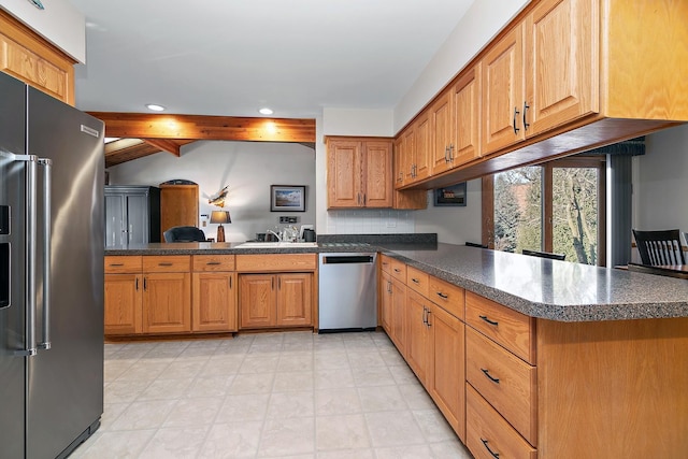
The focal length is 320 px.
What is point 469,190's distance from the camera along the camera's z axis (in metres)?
3.42

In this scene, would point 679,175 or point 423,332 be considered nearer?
point 423,332

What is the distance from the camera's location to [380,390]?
6.89 feet

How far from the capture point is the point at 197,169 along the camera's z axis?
24.5ft

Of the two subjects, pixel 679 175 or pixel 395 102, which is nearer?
pixel 679 175

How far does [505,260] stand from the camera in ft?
6.72

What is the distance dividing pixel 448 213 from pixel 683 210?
1830mm

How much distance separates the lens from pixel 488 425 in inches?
49.6

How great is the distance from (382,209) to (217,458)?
277 cm

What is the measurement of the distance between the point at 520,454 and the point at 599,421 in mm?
266

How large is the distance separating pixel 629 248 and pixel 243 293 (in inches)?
152

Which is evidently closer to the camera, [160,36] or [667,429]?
[667,429]

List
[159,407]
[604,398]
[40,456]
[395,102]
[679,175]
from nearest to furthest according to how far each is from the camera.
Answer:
[604,398] → [40,456] → [159,407] → [679,175] → [395,102]

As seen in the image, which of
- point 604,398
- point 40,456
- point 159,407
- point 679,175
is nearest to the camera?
point 604,398

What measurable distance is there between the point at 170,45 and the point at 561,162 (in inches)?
152

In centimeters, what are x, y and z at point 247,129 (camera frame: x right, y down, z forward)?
(-117, -121, 388)

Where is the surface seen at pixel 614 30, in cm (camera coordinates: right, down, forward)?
(91, -67, 108)

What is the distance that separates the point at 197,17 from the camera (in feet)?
6.59

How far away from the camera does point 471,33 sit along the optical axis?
6.18 ft

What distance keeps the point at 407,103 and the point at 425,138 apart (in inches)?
23.2

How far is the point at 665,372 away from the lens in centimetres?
105

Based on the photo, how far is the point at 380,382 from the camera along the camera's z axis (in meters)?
2.22

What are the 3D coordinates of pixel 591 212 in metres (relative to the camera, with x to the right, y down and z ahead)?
(2.63, -0.18, 3.40)
